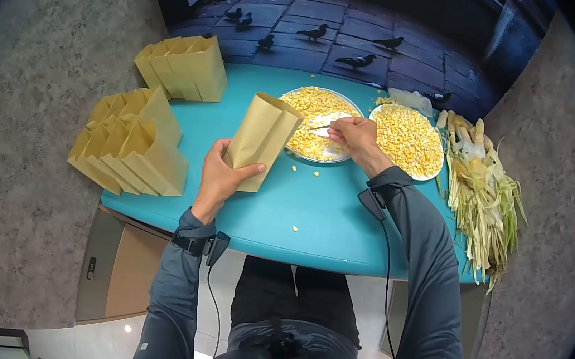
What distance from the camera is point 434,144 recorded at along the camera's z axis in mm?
504

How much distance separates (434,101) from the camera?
61.0 cm

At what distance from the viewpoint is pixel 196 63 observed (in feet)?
1.506

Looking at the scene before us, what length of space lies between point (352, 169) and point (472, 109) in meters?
0.555

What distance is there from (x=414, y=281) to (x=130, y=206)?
0.667 metres

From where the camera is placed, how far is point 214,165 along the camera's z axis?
1.241ft

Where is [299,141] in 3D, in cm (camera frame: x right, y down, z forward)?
(2.9, -9.1, 51.8)

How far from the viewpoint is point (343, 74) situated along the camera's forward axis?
2.092 ft

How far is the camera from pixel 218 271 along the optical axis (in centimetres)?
101.5

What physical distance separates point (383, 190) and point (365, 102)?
1.149 ft

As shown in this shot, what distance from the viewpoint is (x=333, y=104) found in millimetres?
581

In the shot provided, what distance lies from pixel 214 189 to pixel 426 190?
1.686 ft

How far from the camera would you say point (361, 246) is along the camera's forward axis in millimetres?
439

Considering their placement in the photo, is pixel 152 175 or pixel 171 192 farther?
pixel 171 192

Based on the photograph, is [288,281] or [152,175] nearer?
[152,175]

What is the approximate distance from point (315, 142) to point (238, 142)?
0.698 ft

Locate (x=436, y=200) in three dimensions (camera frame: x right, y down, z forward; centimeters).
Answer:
(39.9, 5.0, 48.6)

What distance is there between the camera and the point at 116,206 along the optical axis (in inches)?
18.12

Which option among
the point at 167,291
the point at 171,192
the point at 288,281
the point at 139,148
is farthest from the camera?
the point at 288,281

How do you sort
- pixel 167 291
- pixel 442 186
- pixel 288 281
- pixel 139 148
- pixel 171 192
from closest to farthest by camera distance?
pixel 167 291, pixel 139 148, pixel 171 192, pixel 442 186, pixel 288 281

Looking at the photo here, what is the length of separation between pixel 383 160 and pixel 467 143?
391 mm

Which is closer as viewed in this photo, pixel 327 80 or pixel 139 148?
pixel 139 148

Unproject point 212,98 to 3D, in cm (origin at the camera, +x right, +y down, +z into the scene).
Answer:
(-21.2, -23.5, 57.6)
